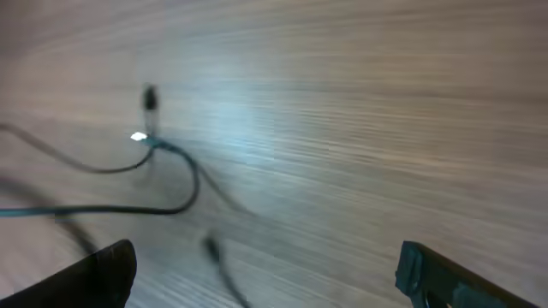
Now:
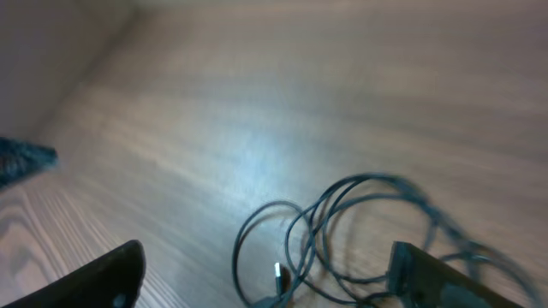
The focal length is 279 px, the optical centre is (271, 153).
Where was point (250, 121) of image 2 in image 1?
[130, 37]
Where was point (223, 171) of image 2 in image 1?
[116, 101]
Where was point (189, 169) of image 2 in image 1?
[86, 112]
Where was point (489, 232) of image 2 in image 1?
[368, 65]
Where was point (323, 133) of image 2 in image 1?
[199, 21]
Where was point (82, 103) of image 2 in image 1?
out of view
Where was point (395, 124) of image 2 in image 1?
out of view
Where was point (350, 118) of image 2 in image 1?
out of view
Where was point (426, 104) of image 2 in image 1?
out of view
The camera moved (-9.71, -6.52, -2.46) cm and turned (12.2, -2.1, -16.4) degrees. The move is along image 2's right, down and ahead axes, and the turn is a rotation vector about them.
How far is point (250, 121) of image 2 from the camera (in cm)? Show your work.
Same point in image 1: (130, 37)
Lens distortion: small
Corrected for the turn = (130, 37) rotated by (-12.2, 2.1, 16.4) degrees = (179, 73)
Parallax in x = 179 - 250 = -71 px
Pixels from centre = 179 - 271 = -92 px
Depth = (focal length * move right - pixels from centre * move ahead) / parallax = (279 * (-9.71) - (-92) * (-2.46)) / (-71) = (-2709.09 - 226.32) / (-71) = -2935.41 / (-71) = 41.3 cm
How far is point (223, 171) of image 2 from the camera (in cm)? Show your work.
Same point in image 1: (116, 101)
Lens distortion: small
Corrected for the turn = (116, 101) rotated by (-12.2, 2.1, 16.4) degrees = (145, 123)
Parallax in x = 145 - 223 = -78 px
Pixels from centre = 145 - 271 = -126 px
Depth = (focal length * move right - pixels from centre * move ahead) / parallax = (279 * (-9.71) - (-126) * (-2.46)) / (-78) = (-2709.09 - 309.96) / (-78) = -3019.05 / (-78) = 38.7 cm
